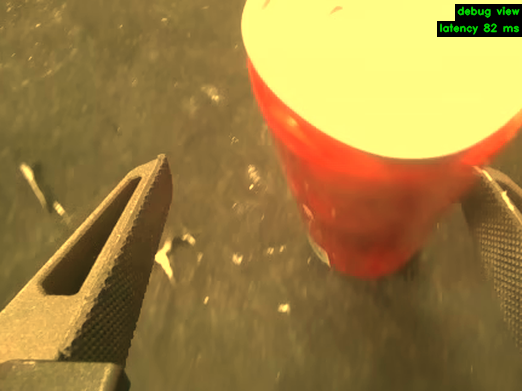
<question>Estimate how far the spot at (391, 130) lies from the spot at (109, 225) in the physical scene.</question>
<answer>72 mm.</answer>
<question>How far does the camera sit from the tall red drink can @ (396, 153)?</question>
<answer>58 mm.</answer>
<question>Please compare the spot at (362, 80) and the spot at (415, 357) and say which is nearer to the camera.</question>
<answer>The spot at (362, 80).</answer>
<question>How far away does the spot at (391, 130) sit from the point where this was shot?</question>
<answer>59 mm.</answer>
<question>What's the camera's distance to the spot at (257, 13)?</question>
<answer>71 mm.</answer>
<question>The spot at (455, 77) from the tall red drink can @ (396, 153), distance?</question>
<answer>16 mm.</answer>
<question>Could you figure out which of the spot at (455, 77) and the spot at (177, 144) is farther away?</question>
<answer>The spot at (177, 144).</answer>
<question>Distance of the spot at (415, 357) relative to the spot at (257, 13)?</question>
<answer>162 mm.</answer>
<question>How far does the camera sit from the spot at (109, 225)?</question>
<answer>99 mm.</answer>
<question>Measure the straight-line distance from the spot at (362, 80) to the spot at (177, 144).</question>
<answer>186 mm.</answer>
